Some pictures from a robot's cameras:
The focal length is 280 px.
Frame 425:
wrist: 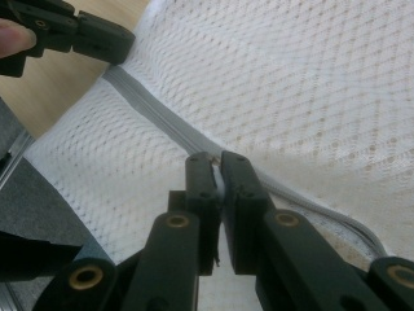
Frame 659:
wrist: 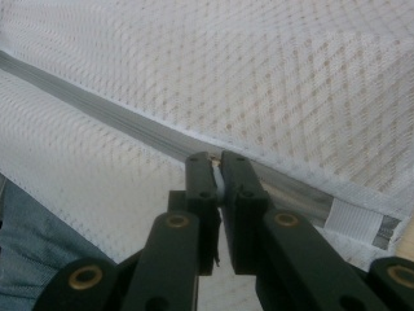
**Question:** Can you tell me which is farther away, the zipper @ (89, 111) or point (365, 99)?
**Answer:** the zipper @ (89, 111)

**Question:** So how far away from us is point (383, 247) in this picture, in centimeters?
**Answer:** 12.1 centimeters

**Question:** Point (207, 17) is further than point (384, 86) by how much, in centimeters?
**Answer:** 4.6 centimeters

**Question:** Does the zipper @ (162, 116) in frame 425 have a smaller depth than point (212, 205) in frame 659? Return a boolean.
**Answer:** false

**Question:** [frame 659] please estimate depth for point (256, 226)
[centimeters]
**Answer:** 7.8 centimeters

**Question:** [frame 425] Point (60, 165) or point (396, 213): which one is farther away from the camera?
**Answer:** point (60, 165)

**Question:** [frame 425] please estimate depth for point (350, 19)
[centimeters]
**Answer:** 15.9 centimeters

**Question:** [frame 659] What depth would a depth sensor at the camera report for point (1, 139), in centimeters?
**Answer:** 23.6 centimeters

